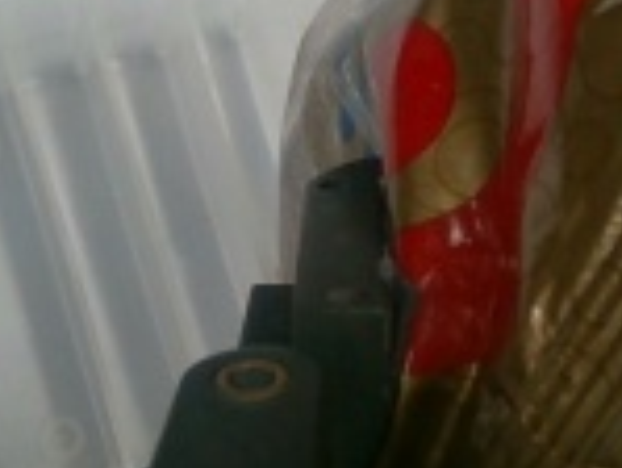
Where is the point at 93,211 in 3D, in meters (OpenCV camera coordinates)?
(-0.065, -0.007, 0.280)

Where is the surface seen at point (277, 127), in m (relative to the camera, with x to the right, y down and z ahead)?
(-0.010, -0.035, 0.297)

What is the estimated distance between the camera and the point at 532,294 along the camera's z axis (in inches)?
2.68

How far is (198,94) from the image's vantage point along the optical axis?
292 millimetres

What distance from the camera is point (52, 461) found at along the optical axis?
0.27m

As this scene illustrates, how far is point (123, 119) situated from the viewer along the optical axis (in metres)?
0.28

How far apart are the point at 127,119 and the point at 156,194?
25 mm

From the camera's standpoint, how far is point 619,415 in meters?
0.07

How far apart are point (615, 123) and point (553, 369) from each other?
0.061ft

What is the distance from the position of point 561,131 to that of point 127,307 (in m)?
0.23

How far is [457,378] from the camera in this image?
0.07m

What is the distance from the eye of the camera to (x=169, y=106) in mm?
289

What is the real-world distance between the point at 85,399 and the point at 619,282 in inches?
9.12

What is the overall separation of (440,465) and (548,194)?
24mm

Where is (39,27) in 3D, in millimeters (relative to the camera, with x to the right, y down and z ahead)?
(-83, -64, 282)

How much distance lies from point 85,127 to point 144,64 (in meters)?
0.03

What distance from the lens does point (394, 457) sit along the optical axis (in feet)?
0.25

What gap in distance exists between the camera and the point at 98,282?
10.95 inches
